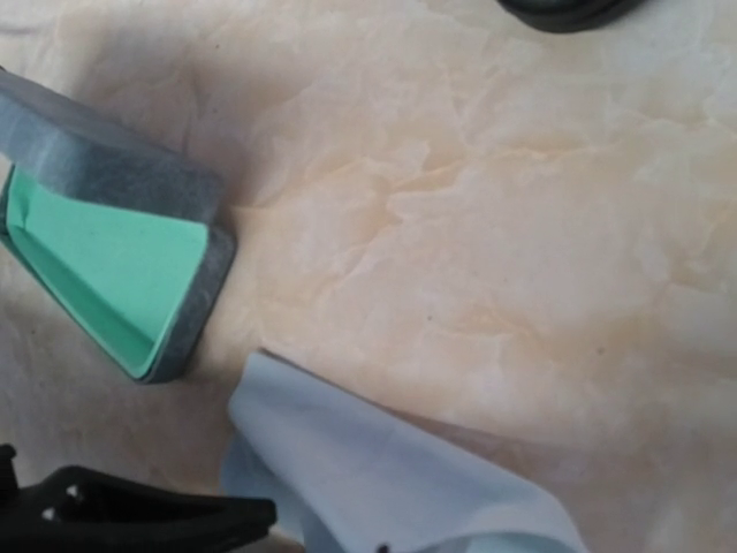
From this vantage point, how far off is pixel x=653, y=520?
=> It's about 13.8 cm away.
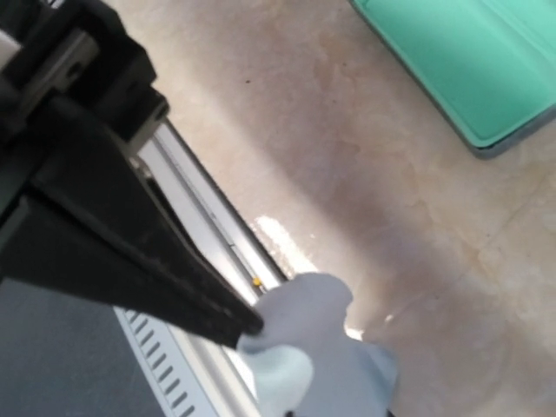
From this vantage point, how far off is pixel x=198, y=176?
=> It's about 33.6 cm away.
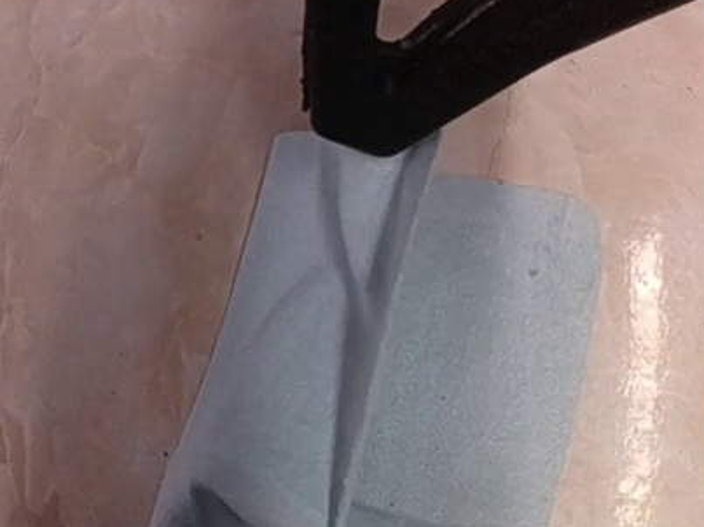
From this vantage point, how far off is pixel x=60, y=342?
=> It's about 14.0 cm away.
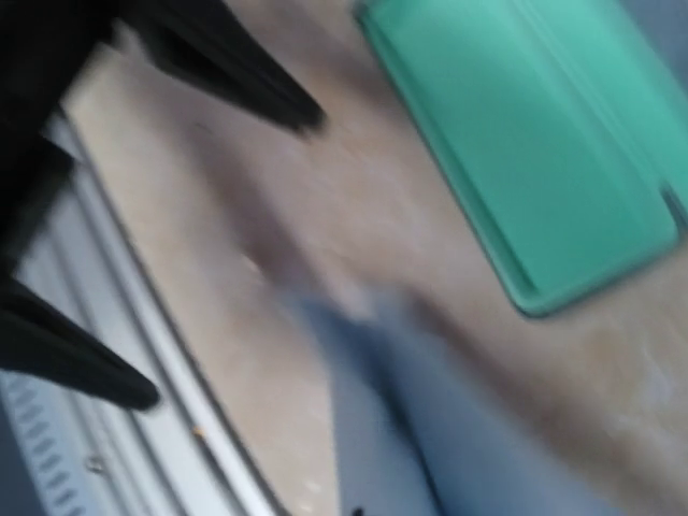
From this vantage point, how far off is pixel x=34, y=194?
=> It's about 16.7 cm away.
